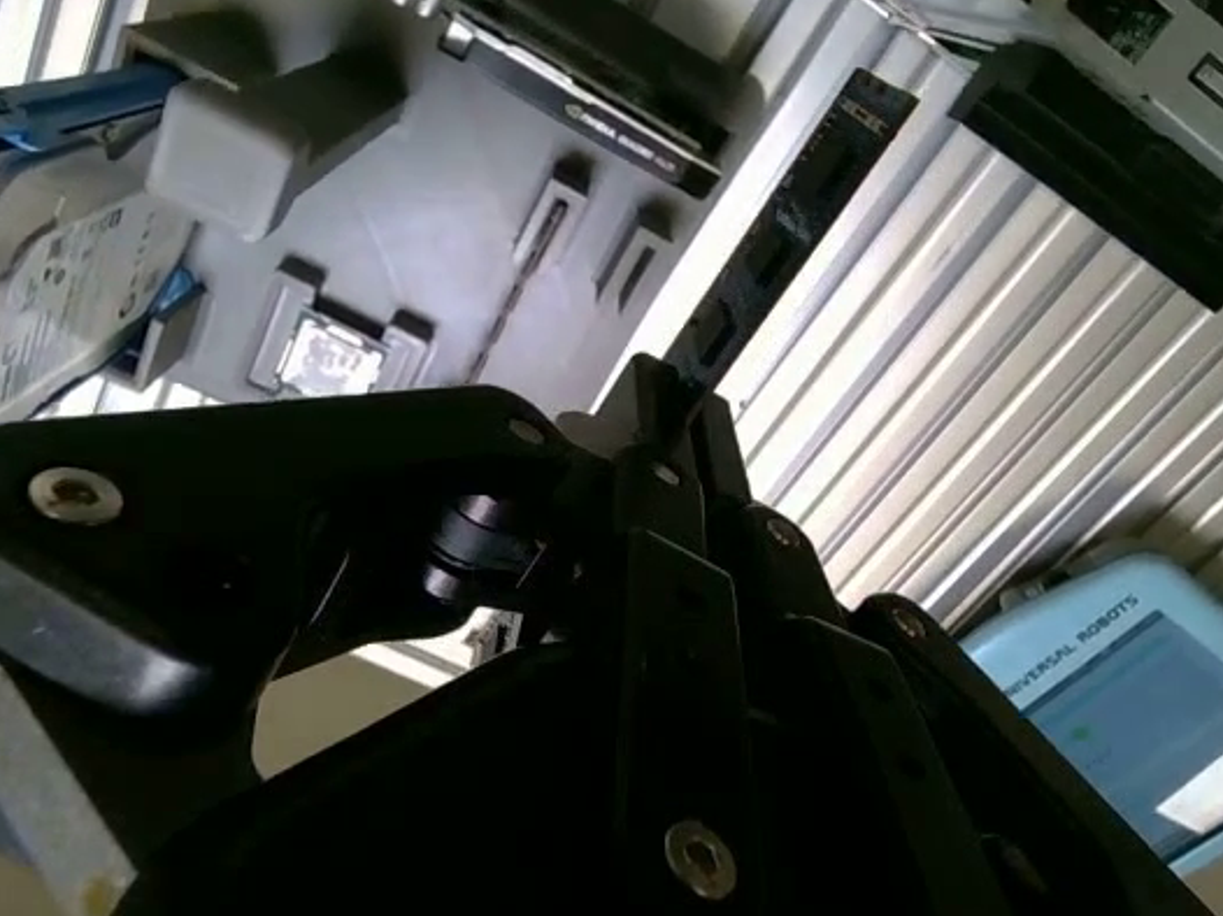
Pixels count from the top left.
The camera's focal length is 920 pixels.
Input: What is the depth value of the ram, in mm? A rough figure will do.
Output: Depth: 136 mm.
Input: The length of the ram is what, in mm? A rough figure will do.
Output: close to 52 mm
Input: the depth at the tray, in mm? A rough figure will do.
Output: Roughly 346 mm.
